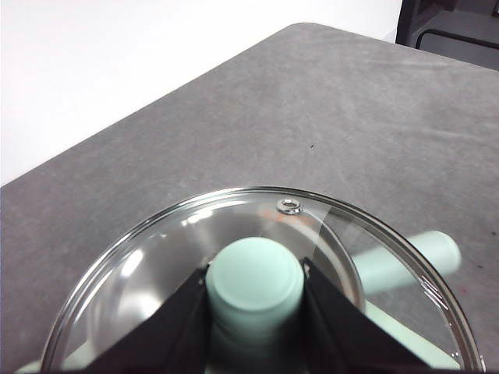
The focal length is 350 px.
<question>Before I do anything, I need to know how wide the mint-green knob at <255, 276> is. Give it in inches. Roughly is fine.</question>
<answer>1</answer>
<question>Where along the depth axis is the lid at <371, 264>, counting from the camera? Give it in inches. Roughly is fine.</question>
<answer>7</answer>
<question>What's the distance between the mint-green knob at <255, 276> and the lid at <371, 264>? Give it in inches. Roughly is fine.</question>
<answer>3</answer>
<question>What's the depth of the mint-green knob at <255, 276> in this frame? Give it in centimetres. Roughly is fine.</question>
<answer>11</answer>
